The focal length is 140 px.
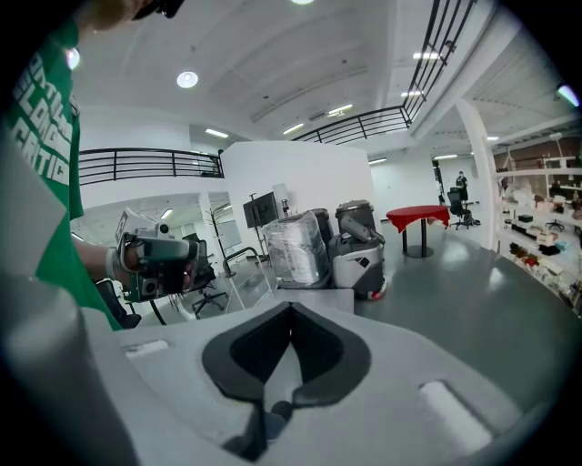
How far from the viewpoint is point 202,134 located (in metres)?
4.413

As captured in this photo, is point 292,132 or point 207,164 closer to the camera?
point 207,164

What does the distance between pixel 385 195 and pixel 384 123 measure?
2.380 meters

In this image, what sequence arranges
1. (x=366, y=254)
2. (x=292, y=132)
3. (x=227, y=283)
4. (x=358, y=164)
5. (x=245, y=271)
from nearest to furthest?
(x=366, y=254), (x=358, y=164), (x=227, y=283), (x=245, y=271), (x=292, y=132)

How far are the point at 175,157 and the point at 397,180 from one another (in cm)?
685.0

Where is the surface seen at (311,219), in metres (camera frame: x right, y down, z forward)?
(0.215, -0.191, 1.644)

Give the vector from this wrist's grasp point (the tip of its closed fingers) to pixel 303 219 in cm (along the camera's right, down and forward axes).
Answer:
(11.7, -23.2, 144.1)

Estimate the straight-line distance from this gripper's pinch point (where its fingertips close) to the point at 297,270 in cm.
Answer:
155.7

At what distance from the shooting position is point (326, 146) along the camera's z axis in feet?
8.300

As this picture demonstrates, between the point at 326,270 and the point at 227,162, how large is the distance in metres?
4.173

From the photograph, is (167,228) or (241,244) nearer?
(167,228)

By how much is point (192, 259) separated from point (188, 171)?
4.404 metres

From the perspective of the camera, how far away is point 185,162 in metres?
2.970

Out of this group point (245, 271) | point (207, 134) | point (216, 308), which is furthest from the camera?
point (207, 134)

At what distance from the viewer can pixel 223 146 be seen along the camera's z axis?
5.397 meters

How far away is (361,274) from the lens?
50.74 inches

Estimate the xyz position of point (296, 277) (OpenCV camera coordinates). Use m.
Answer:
(0.041, 0.505, 1.643)

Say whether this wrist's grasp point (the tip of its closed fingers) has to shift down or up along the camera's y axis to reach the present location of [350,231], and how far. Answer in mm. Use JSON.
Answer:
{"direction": "up", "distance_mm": 92}

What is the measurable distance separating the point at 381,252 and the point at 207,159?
5.035m

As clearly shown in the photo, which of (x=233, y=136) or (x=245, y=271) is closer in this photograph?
(x=245, y=271)

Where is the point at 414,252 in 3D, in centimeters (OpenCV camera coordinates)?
(205.7, 28.7, 191.1)

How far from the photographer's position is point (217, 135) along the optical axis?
481.7 cm

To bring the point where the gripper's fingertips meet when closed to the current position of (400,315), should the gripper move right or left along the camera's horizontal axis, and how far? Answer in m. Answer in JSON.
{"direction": "right", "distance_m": 0.997}

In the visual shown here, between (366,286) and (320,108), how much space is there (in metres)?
7.578

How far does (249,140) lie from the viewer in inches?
211.93

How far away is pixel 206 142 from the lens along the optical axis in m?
4.688

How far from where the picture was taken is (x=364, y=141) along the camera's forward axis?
323.9 centimetres
